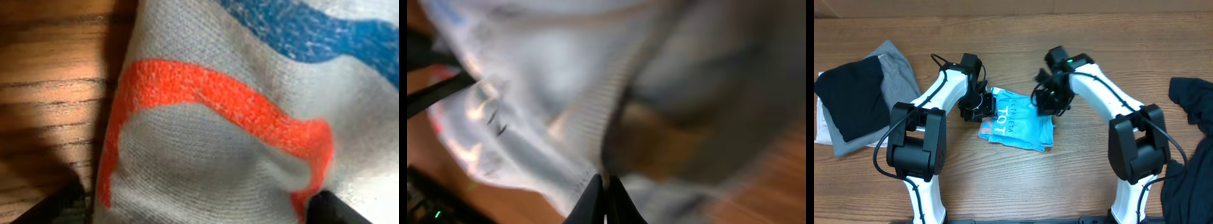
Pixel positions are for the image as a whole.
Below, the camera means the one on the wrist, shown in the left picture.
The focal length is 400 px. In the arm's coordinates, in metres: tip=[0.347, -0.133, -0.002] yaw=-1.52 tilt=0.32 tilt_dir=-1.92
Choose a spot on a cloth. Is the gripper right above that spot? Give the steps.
Cloth: at (294, 27)
Where the gripper would land: (193, 206)
Error right in the picture ≈ 0.016 m
Error up in the picture ≈ 0.050 m
Picture right, in the arm's axes = (cos(yaw), sin(yaw)) = (cos(-1.52), sin(-1.52)) = (0.051, -0.999)
Picture up, in the arm's axes = (-sin(yaw), cos(yaw)) = (0.999, 0.051)
Move = error right · picture right + error up · picture up = 0.016 · (0.051, -0.999) + 0.050 · (0.999, 0.051) = (0.051, -0.013) m
Target = tip + move = (0.347, -0.133) + (0.051, -0.013) = (0.398, -0.146) m
Distance to move = √(0.051² + (-0.013)²) = 0.053 m
Lined up (within 0.02 m)? 0.053 ≥ 0.02, so no
